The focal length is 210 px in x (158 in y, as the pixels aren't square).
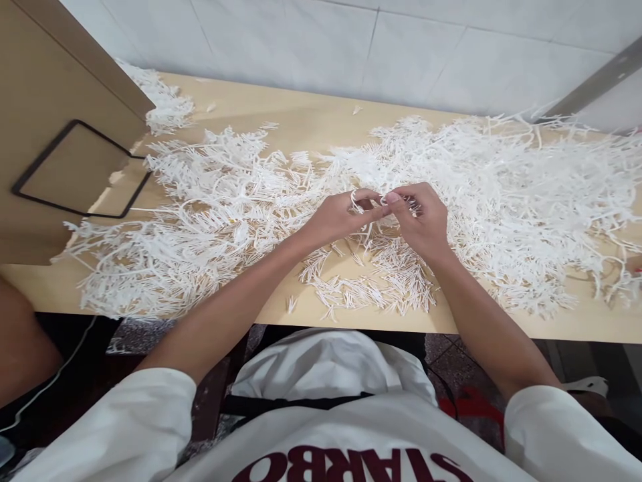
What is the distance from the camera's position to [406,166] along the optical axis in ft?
1.250

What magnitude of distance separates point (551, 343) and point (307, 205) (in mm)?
1631

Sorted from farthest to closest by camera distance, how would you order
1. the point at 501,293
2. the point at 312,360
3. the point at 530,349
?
1. the point at 312,360
2. the point at 501,293
3. the point at 530,349

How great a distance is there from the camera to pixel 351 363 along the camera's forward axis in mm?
346

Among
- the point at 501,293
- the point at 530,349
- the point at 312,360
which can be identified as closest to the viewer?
the point at 530,349

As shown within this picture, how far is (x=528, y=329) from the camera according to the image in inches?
11.72

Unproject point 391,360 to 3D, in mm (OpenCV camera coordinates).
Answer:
(128, 285, 369)

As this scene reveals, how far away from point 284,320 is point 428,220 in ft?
0.853

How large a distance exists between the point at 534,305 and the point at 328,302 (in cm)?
33.0

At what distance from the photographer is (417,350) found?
42.9 centimetres

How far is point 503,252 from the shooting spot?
327mm

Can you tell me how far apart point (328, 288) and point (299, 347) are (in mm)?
174

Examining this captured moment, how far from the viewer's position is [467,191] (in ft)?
1.162

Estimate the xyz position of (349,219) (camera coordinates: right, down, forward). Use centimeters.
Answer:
(3.6, -3.6, 26.0)

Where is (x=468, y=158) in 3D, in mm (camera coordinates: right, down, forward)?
(285, -211, 380)

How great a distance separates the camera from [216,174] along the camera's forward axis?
339 millimetres

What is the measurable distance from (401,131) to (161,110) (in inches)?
17.72

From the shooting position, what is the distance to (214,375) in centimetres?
47.1

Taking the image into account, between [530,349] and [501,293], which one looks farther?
[501,293]

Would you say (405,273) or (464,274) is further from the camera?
(405,273)

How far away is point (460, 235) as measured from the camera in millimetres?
342

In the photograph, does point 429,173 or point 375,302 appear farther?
point 429,173

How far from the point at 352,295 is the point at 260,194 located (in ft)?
0.809
